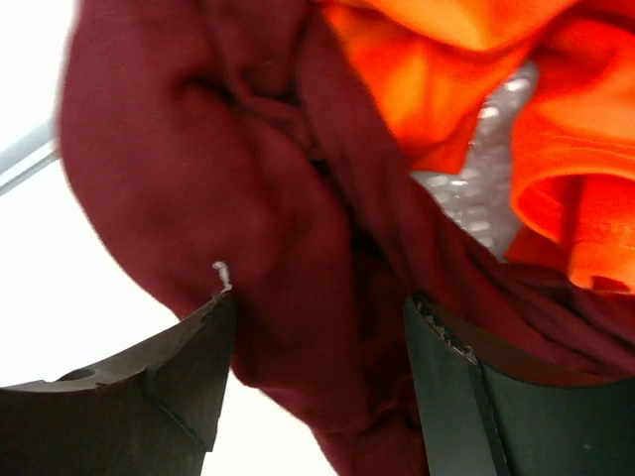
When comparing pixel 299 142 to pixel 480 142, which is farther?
pixel 480 142

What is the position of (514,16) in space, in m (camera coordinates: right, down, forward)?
(0.059, -0.069, 0.119)

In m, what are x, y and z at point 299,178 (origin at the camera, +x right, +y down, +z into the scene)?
(-0.009, -0.023, 0.146)

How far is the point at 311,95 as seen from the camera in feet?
0.490

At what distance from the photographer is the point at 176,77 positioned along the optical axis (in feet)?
0.438

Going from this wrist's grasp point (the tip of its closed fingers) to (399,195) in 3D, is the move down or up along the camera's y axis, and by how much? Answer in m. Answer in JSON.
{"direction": "up", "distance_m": 0.041}

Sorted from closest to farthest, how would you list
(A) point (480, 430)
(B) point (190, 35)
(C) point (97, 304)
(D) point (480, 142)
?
(A) point (480, 430) → (B) point (190, 35) → (D) point (480, 142) → (C) point (97, 304)

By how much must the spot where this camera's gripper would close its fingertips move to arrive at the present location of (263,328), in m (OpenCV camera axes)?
(-0.020, 0.009, -0.004)

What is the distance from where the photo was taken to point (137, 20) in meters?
0.131

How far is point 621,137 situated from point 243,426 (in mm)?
265

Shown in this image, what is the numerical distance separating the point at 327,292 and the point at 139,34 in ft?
0.364

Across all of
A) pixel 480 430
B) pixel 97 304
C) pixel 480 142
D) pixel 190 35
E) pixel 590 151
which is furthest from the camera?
pixel 97 304

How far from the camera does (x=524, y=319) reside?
149mm

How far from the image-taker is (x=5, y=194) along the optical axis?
1.122 feet

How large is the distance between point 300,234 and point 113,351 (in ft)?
0.806

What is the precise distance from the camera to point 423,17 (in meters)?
0.130

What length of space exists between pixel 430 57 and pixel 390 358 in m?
0.123

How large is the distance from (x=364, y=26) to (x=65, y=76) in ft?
0.377

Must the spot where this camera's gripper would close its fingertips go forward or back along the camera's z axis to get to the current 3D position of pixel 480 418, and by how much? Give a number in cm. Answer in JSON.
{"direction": "back", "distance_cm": 7.2}

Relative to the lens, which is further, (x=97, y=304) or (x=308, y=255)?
(x=97, y=304)

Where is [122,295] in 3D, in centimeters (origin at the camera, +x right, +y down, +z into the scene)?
(-15.5, 4.2, 30.1)

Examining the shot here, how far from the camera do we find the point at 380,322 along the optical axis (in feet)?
0.534

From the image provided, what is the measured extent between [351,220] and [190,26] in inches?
3.60

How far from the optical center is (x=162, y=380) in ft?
0.263

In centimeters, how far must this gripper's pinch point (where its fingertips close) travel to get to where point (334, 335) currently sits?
1.4

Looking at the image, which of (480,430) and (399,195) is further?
(399,195)

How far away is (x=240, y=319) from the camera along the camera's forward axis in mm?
144
